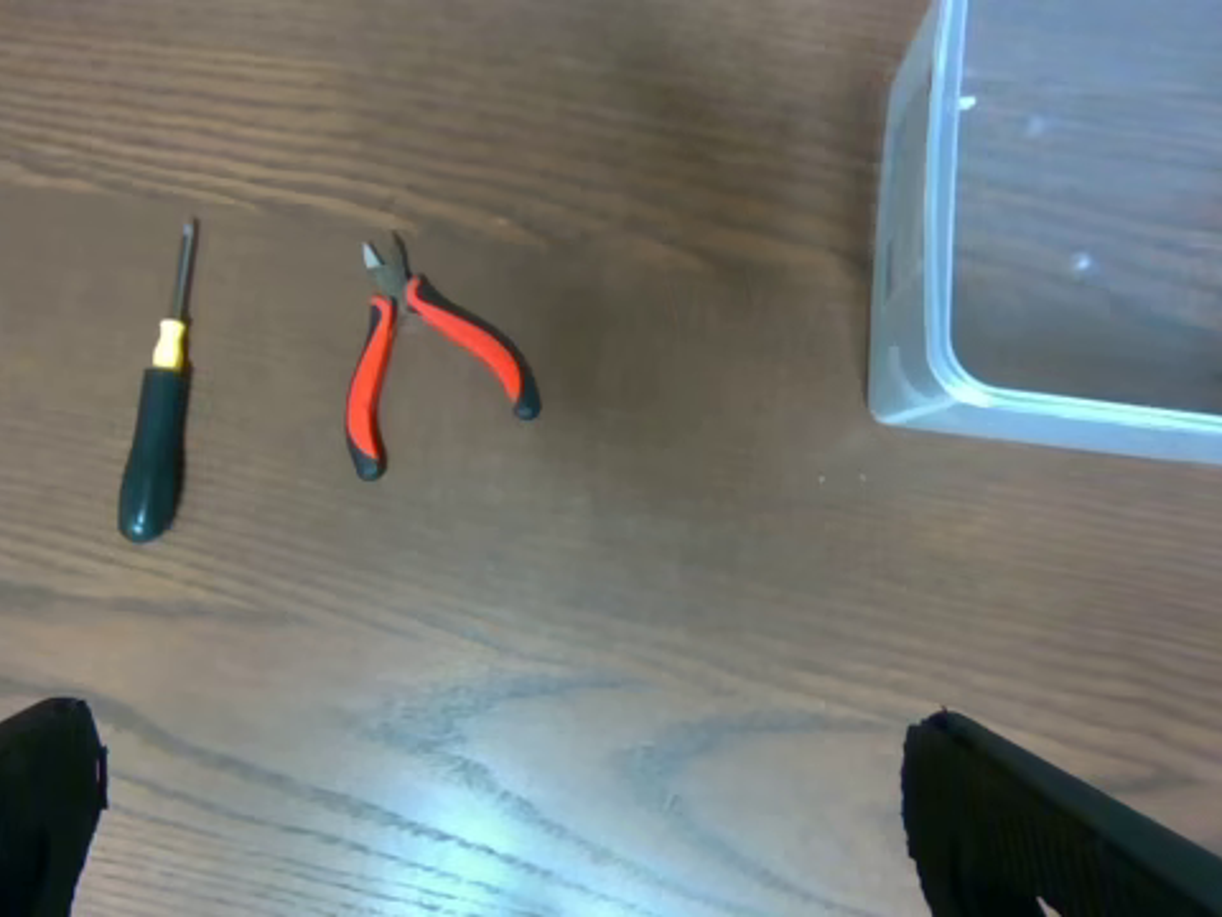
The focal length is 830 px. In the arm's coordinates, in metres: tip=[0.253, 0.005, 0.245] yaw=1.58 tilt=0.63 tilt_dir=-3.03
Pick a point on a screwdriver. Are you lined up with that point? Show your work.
Screwdriver: at (151, 485)
Going straight down, the gripper lands at: (545, 642)
Gap right in the image ≈ -0.170 m
Gap up in the image ≈ 0.065 m
Image right, in the arm's axes = (cos(yaw), sin(yaw)) = (cos(1.58), sin(1.58)) = (-0.009, 1.000)
Image up, in the arm's axes = (-sin(yaw), cos(yaw)) = (-1.000, -0.009)
Move = gap right × image right + gap up × image up = -0.170 × (-0.009, 1.000) + 0.065 × (-1.000, -0.009) = (-0.063, -0.171) m
New position = tip + move = (0.253, 0.005) + (-0.063, -0.171) = (0.190, -0.166) m
Distance to move = √((-0.063)² + (-0.171)²) = 0.182 m
Lined up (within 0.02 m)? 0.182 ≥ 0.02, so no
